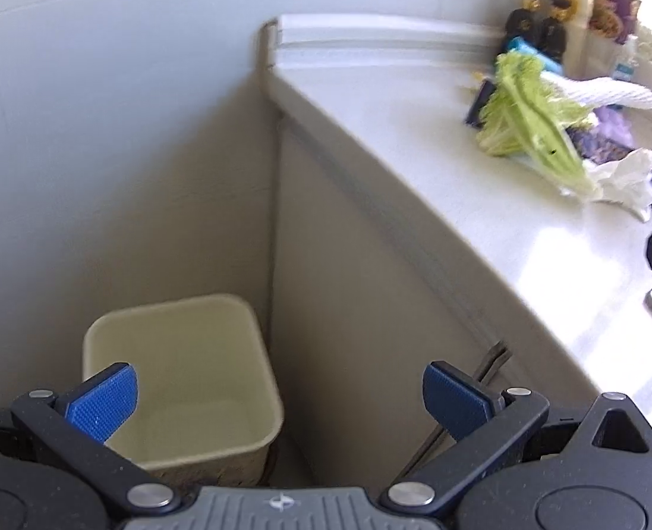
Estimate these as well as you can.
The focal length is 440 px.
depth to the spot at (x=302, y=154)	50.3 centimeters
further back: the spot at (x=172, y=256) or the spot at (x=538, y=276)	the spot at (x=172, y=256)
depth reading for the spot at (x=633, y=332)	23.1 centimeters
